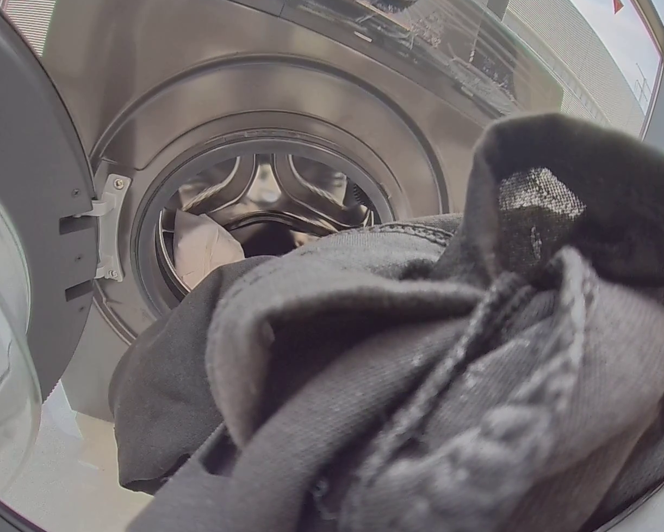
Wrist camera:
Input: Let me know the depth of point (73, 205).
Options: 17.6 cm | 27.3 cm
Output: 17.6 cm
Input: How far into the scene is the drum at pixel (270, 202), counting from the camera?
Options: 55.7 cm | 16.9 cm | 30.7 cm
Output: 55.7 cm
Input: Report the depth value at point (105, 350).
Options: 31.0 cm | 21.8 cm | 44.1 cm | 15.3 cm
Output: 31.0 cm
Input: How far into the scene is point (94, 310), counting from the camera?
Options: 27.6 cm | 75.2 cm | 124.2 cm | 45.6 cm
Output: 27.6 cm
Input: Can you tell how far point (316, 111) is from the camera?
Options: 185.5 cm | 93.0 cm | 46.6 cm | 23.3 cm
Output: 23.3 cm
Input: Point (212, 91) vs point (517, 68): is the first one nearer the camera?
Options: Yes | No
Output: Yes
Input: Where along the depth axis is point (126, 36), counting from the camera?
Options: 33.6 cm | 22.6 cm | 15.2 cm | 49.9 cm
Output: 15.2 cm
